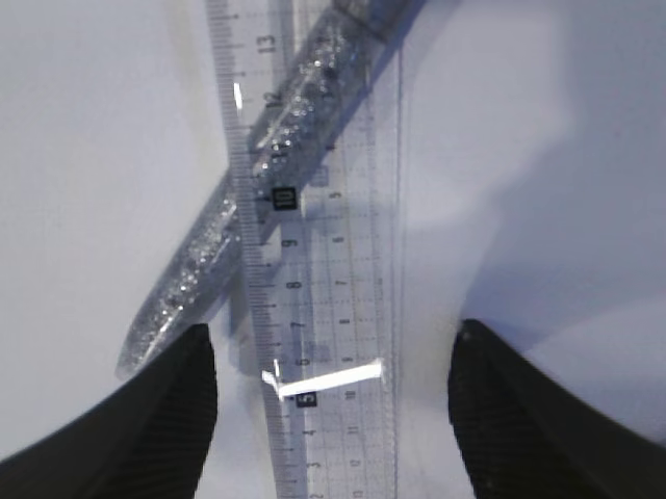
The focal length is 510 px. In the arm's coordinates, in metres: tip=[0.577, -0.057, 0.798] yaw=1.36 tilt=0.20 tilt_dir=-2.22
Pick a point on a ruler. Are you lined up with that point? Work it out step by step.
Ruler: pixel (354, 344)
Spot straight below the gripper: (331, 334)
Error right in the picture: about 0.005 m
Error up in the picture: about -0.003 m
Picture right, in the arm's axes = (cos(yaw), sin(yaw)) = (cos(1.36), sin(1.36)) = (0.209, 0.978)
Picture up, in the arm's axes = (-sin(yaw), cos(yaw)) = (-0.978, 0.209)
Move = error right * picture right + error up * picture up = 0.005 * (0.209, 0.978) + (-0.003) * (-0.978, 0.209) = (0.004, 0.004) m
Goal = tip + move = (0.577, -0.057) + (0.004, 0.004) = (0.581, -0.053) m
Length of the move = sqrt(0.004^2 + 0.004^2) = 0.006 m
Lined up (within 0.02 m)? 0.006 < 0.02, so yes
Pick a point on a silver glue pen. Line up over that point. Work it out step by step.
Silver glue pen: pixel (213, 241)
Spot straight below the gripper: (331, 334)
Error right in the picture: about -0.028 m
Error up in the picture: about 0.024 m
Picture right, in the arm's axes = (cos(yaw), sin(yaw)) = (cos(1.36), sin(1.36)) = (0.209, 0.978)
Picture up, in the arm's axes = (-sin(yaw), cos(yaw)) = (-0.978, 0.209)
Move = error right * picture right + error up * picture up = -0.028 * (0.209, 0.978) + 0.024 * (-0.978, 0.209) = (-0.029, -0.022) m
Goal = tip + move = (0.577, -0.057) + (-0.029, -0.022) = (0.548, -0.079) m
Length of the move = sqrt((-0.029)^2 + (-0.022)^2) = 0.036 m
Lined up already (within 0.02 m)? 0.036 >= 0.02, so no
